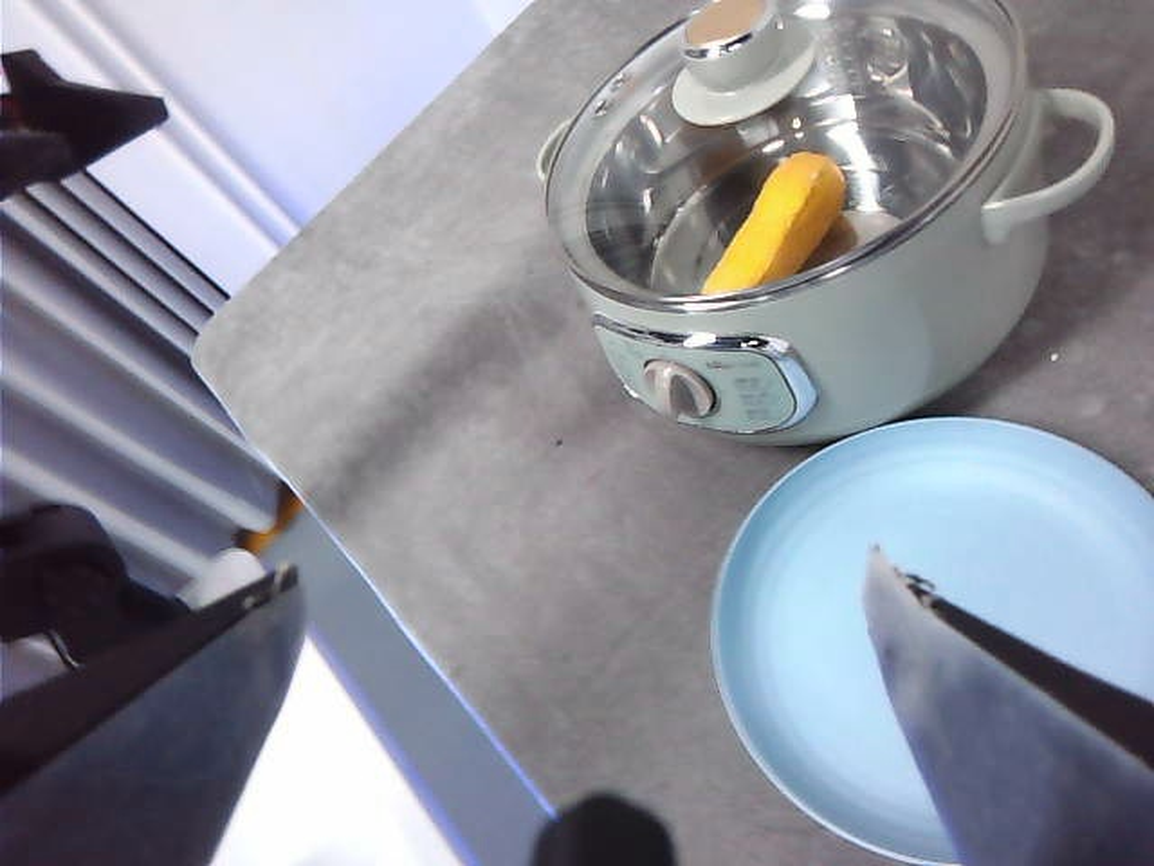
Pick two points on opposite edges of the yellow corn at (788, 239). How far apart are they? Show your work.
Actual size ≈ 4.1 cm
Edge pixels: (748, 215), (812, 253)
Apparent size = √((812 − 748)² + (253 − 215)²) = 74 px
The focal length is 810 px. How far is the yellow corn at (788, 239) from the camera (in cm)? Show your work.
Depth = focal length × actual size ÷ apparent size = 810 × 4.1 ÷ 74 = 44.9 cm
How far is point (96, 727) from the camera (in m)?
0.070
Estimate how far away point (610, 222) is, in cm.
48.0
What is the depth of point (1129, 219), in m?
0.452
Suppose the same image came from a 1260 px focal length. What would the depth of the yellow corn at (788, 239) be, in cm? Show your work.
Depth = focal length × actual size ÷ apparent size = 1260 × 4.1 ÷ 74 = 69.8 cm
